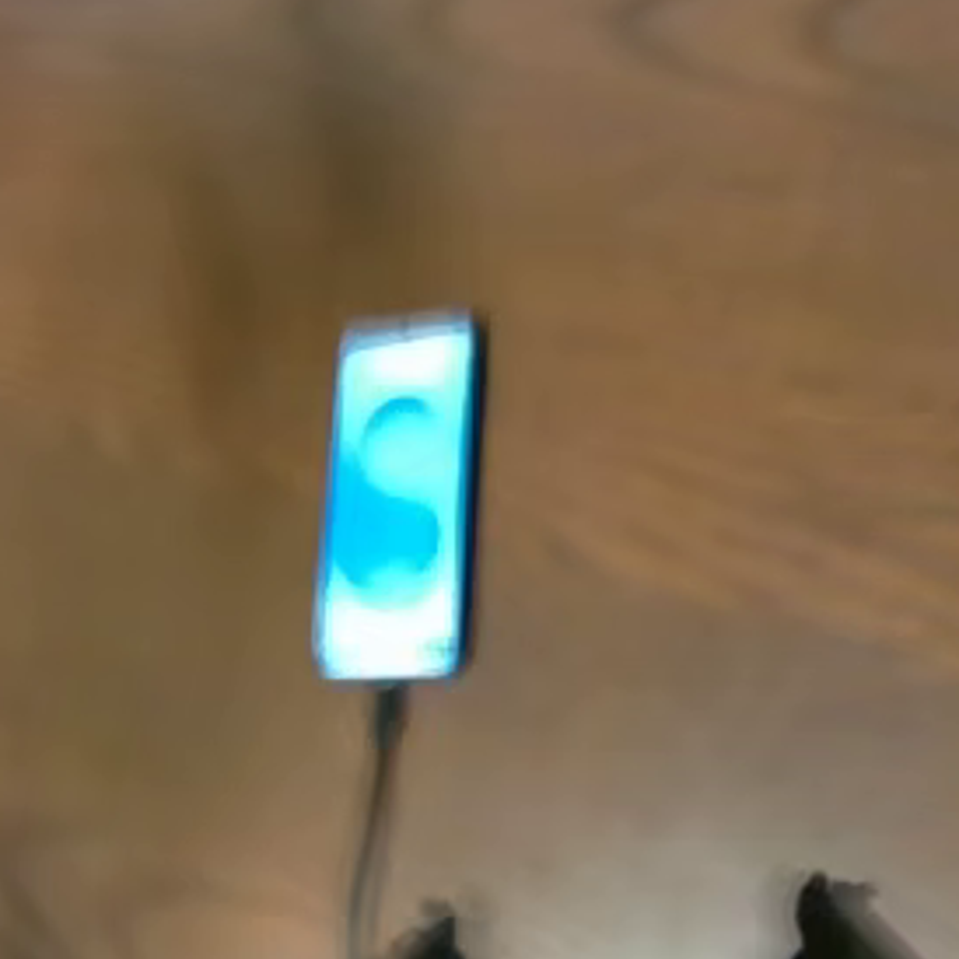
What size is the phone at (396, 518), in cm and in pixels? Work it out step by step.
Real size ≈ 17.1 cm
Endpoints: (388, 679), (408, 316)
Apparent size = √((408 - 388)² + (679 - 316)²) = 364 px
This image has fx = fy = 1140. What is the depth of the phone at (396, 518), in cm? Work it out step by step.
Distance from the camera = focal length × real size / apparent size = 1140 × 17.1 / 364 = 53.6 cm
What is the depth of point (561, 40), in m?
0.523
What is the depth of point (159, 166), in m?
0.618
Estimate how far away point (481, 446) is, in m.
0.504
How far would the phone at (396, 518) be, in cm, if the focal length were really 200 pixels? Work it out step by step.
Distance from the camera = focal length × real size / apparent size = 200 × 17.1 / 364 = 9.4 cm
